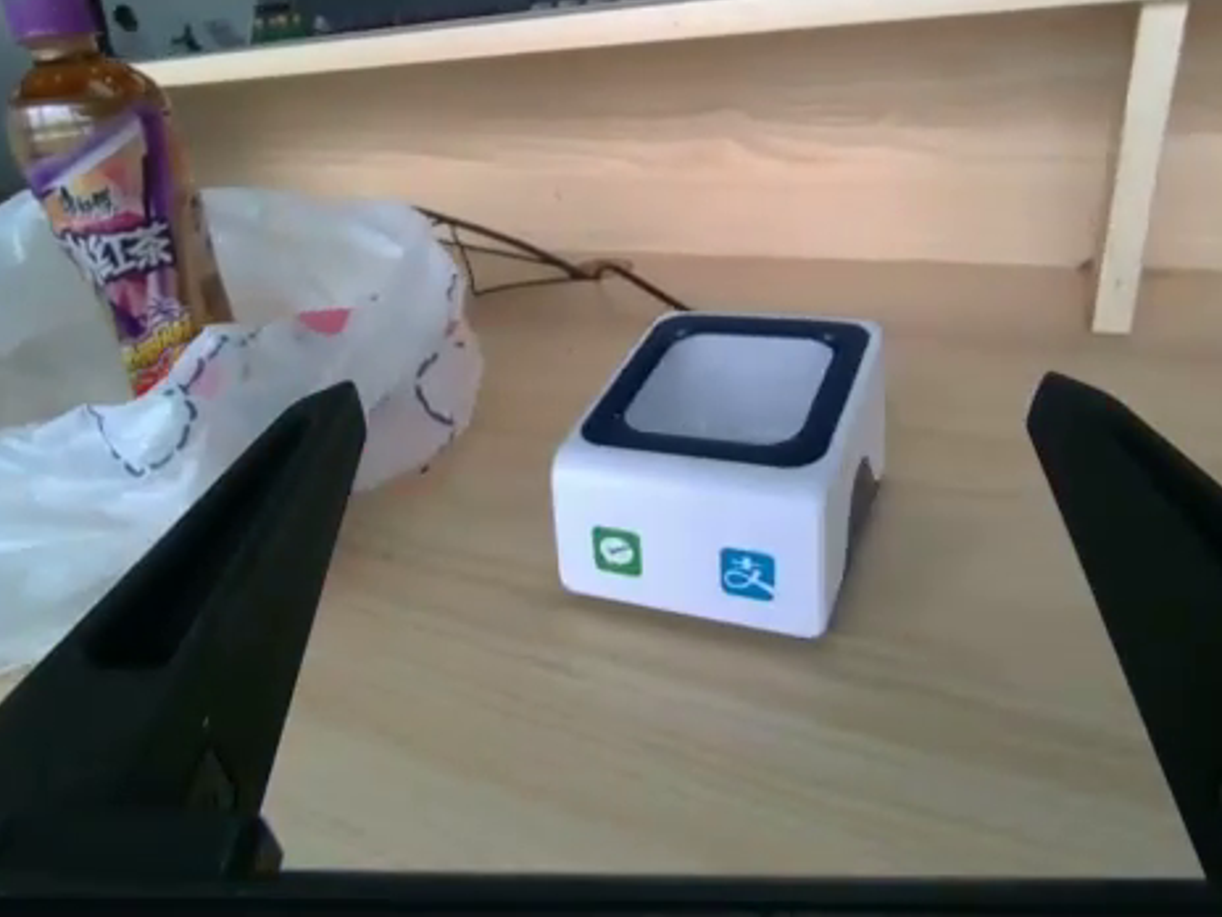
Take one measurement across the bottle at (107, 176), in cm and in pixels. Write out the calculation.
Physical size ≈ 6.2 cm
Edge pixels: (43, 209), (177, 142)
Size in pixels = √((177 - 43)² + (209 - 142)²) = 150 px
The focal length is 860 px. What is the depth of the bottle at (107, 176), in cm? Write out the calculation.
Distance = focal length × physical size / size in pixels = 860 × 6.2 / 150 = 35.5 cm
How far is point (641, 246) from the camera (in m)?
0.678
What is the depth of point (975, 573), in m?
0.309
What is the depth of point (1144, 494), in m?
0.096
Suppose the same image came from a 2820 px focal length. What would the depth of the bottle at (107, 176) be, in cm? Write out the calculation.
Distance = focal length × physical size / size in pixels = 2820 × 6.2 / 150 = 116.6 cm
